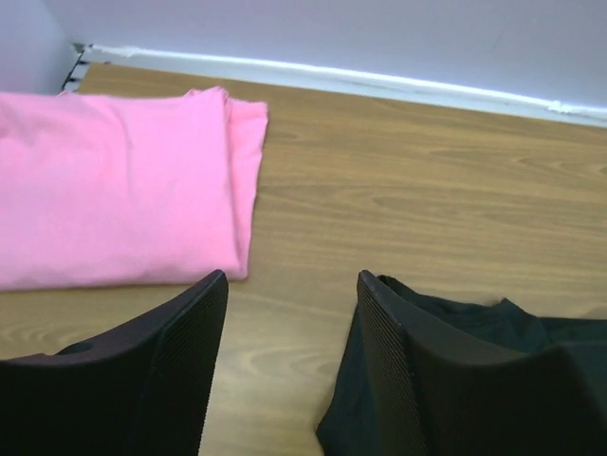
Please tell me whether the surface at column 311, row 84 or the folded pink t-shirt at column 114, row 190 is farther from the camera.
the surface at column 311, row 84
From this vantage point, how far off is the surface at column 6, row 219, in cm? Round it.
33cm
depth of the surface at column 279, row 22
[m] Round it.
0.41m
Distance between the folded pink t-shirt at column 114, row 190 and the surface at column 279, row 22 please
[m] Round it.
0.26m
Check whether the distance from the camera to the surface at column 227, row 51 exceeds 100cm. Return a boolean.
false
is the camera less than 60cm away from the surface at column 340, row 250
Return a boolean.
true
